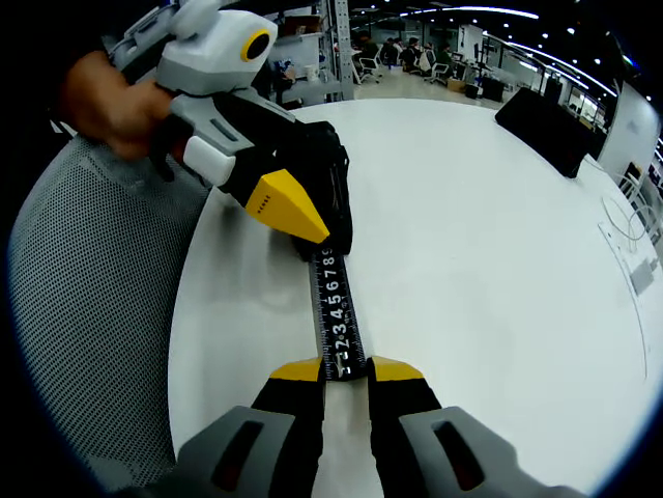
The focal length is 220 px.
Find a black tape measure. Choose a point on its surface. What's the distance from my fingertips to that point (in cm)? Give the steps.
Where the fingertips would meet: at (346, 355), depth: about 12.5 cm
Black tape measure: at (344, 357), depth: about 11.5 cm
Forward = object depth - fingertip depth = 11.5 - 12.5 = -1.0 cm
Right of the fingertips: about -0.1 cm
Down from the fingertips: about -0.4 cm
Distance = sqrt(forward^2 + right^2 + down^2) = sqrt((-1.0)^2 + (-0.1)^2 + (-0.4)^2) = 1.1 cm
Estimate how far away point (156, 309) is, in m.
0.16
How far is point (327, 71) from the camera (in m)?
0.90
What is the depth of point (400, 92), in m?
2.82
